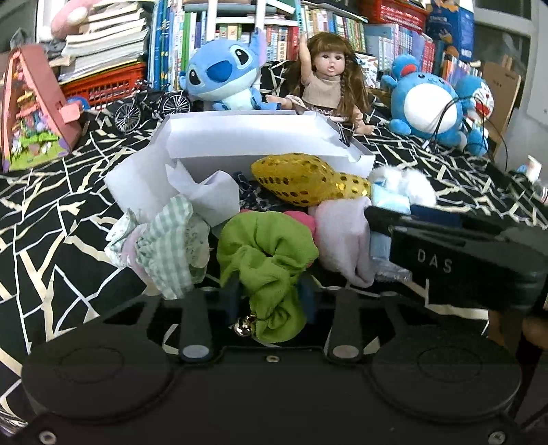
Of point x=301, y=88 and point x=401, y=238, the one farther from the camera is point x=301, y=88.
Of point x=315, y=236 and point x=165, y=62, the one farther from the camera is point x=165, y=62.
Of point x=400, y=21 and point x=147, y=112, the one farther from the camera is point x=400, y=21.
